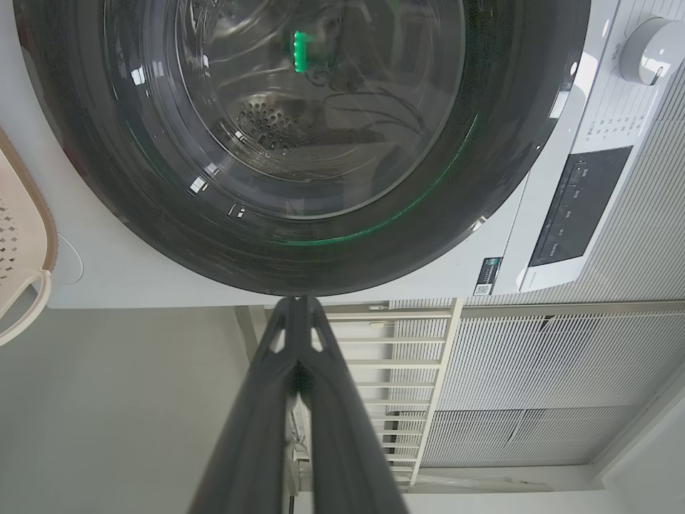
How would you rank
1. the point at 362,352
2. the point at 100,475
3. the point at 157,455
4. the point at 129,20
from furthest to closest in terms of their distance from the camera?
the point at 362,352, the point at 157,455, the point at 100,475, the point at 129,20

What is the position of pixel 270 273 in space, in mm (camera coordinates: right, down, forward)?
(-94, 22, 450)

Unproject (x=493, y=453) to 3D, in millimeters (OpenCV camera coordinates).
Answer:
(1179, 1540, 2740)

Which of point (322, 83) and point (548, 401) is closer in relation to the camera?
point (322, 83)

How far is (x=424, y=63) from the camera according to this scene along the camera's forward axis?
378 millimetres

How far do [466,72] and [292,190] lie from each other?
0.753 feet

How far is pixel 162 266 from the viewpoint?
448 millimetres

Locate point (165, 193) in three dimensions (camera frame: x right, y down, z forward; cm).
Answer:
(-21.2, -7.8, 39.6)

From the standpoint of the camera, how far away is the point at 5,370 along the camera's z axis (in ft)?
1.47

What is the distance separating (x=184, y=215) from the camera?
410mm

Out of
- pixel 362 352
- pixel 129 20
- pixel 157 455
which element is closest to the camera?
pixel 129 20

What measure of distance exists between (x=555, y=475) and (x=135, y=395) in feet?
10.52

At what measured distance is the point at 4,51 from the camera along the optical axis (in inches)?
12.93

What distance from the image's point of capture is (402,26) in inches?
14.25

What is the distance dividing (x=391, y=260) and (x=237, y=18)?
1.031ft

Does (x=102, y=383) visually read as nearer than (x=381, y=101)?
No

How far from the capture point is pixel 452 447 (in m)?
2.71

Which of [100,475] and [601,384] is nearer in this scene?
[100,475]

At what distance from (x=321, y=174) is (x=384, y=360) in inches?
72.60

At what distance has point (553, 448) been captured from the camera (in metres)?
2.70

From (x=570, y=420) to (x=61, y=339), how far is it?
3.06 m

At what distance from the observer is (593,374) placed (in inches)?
89.80

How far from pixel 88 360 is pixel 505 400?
2530 millimetres
